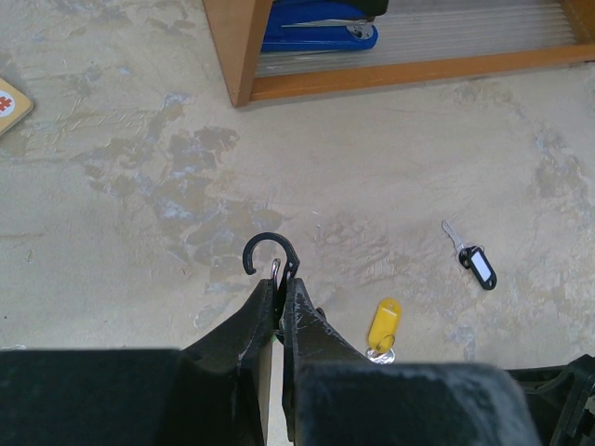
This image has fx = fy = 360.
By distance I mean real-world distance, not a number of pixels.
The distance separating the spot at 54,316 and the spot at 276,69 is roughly 0.278 m.
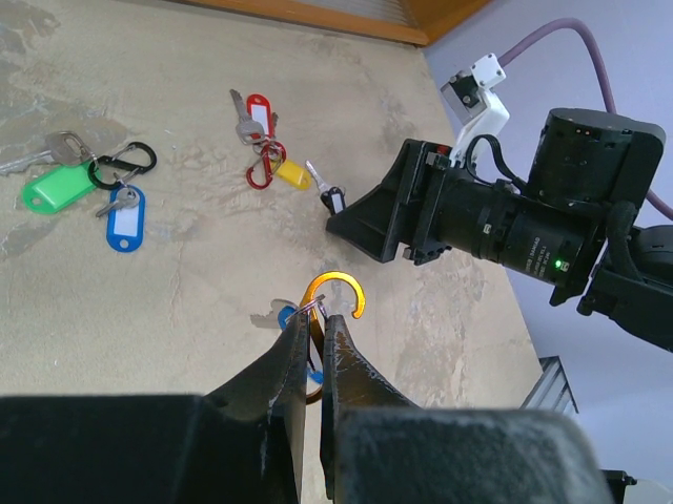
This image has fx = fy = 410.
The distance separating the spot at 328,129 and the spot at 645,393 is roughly 0.596 m.
